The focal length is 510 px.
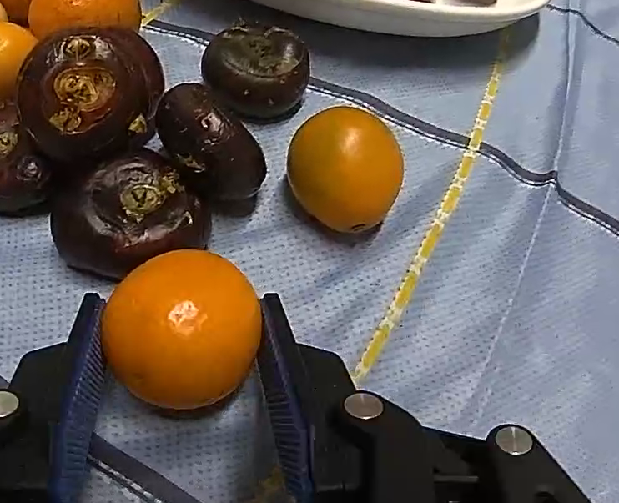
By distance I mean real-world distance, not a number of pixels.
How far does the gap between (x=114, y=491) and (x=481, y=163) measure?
16.8 cm

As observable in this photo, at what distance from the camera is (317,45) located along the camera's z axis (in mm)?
216

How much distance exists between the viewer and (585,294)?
170 millimetres

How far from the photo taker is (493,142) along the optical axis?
201mm

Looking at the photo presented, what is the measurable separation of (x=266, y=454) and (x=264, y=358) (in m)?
0.033

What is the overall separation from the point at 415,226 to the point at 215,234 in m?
0.066

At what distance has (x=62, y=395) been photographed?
78 millimetres

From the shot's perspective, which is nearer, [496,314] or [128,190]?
[128,190]

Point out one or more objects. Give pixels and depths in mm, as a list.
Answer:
- blue checked cloth (598,279): 175 mm
- small orange fruit (181,329): 100 mm

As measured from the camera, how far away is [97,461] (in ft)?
0.380

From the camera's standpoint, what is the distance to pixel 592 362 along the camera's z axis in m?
0.157

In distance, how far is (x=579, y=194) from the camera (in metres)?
0.195

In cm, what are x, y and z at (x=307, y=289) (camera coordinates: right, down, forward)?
(0.0, 1.1, 15.4)

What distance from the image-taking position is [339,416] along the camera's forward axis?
0.082 meters

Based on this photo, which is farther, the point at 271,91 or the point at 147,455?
the point at 271,91

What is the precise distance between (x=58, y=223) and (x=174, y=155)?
39 millimetres

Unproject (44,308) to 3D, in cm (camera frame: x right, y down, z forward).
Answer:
(-7.6, 1.8, 13.6)

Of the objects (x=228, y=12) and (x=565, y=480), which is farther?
(x=228, y=12)
